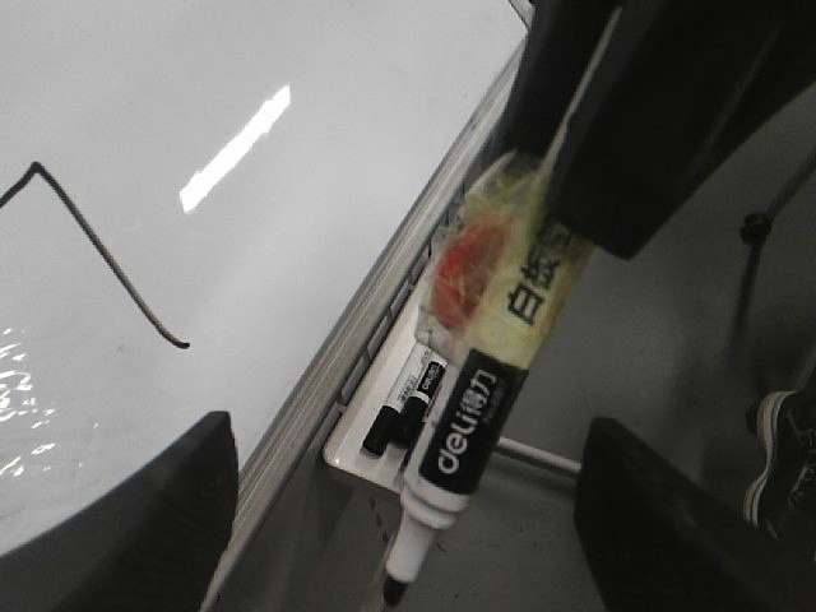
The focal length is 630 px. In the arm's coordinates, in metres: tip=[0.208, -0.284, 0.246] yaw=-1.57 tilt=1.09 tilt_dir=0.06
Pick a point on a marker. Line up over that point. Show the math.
Marker: pixel (472, 422)
Where the gripper would land: (415, 511)
Offset right in the picture ≈ 0.013 m
Offset up in the picture ≈ 0.014 m
Picture right, in the arm's axes = (cos(yaw), sin(yaw)) = (cos(-1.57), sin(-1.57)) = (0.001, -1.000)
Picture up, in the arm's axes = (-sin(yaw), cos(yaw)) = (1.000, 0.001)
Move = offset right × picture right + offset up × picture up = 0.013 × (0.001, -1.000) + 0.014 × (1.000, 0.001) = (0.014, -0.013) m
Goal = tip + move = (0.208, -0.284) + (0.014, -0.013) = (0.222, -0.297) m
Distance to move = √(0.014² + (-0.013)²) = 0.019 m
Lined up to begin with (within 0.02 m)? 0.019 < 0.02, so yes
